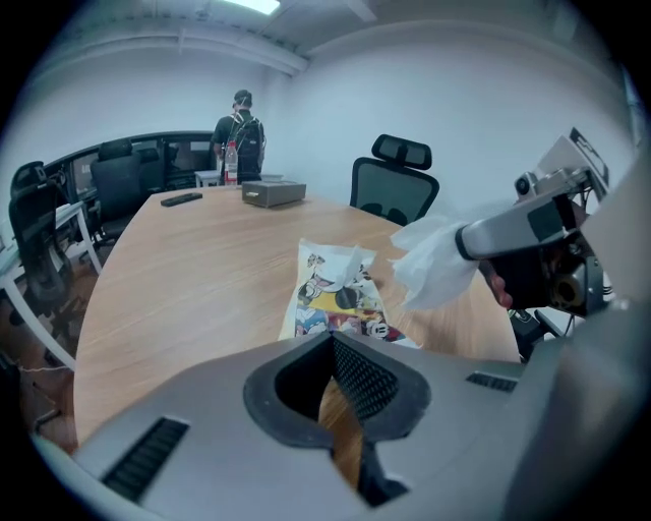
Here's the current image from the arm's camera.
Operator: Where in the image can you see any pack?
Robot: (335, 289)
